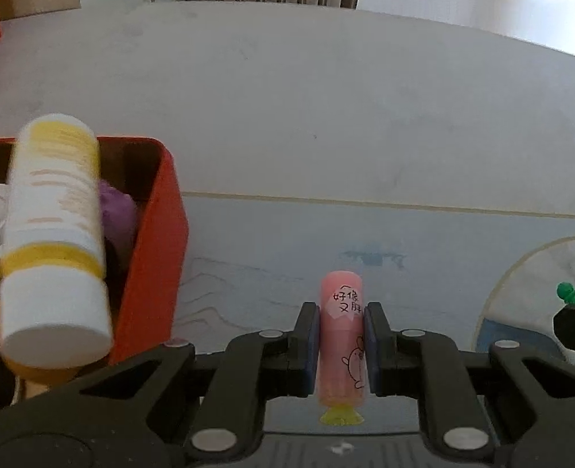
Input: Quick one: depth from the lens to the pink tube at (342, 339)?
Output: about 0.13 m
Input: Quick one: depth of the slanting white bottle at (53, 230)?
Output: about 0.14 m
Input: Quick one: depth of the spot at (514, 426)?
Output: about 0.07 m
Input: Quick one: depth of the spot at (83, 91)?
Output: about 0.35 m
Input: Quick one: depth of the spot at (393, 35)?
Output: about 0.42 m
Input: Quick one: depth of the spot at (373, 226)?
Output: about 0.27 m
